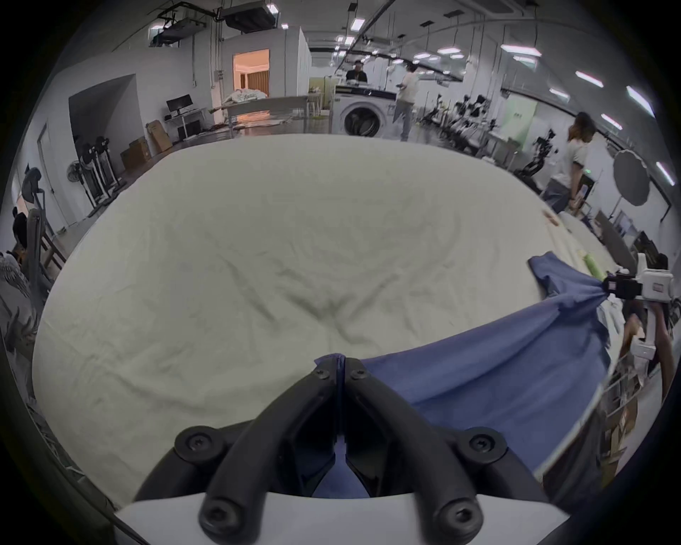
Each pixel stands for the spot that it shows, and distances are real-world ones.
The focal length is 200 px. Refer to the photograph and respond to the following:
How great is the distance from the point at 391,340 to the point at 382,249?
0.140 metres

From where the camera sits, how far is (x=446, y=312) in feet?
0.778

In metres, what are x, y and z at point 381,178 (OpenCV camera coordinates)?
(0.104, -0.241, 0.470)

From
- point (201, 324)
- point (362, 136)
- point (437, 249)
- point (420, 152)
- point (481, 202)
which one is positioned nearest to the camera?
point (201, 324)

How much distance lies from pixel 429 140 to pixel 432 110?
13.398ft

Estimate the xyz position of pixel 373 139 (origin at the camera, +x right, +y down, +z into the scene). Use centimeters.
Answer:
(14.5, -59.7, 76.3)

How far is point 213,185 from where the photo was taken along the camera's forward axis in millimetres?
405

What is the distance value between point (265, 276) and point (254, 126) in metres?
5.495

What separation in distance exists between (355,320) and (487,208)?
20.39 inches

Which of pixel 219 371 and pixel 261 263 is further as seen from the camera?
pixel 261 263

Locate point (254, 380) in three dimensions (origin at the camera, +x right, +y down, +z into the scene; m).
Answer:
(-0.084, 0.105, 0.167)

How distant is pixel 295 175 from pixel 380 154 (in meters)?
0.349

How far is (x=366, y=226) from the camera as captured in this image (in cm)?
33.0

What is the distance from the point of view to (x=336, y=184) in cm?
42.4

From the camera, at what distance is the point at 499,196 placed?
1.804 feet

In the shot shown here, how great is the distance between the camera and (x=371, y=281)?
0.845ft

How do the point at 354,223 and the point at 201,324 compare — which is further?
the point at 354,223

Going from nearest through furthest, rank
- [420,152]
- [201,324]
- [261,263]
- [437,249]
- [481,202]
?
[201,324], [261,263], [437,249], [481,202], [420,152]

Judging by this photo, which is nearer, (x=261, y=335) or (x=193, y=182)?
(x=261, y=335)

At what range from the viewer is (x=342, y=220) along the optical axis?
33.5 centimetres

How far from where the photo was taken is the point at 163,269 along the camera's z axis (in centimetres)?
23.4

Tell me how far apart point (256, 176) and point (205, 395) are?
466mm

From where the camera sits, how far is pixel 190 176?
1.485 ft
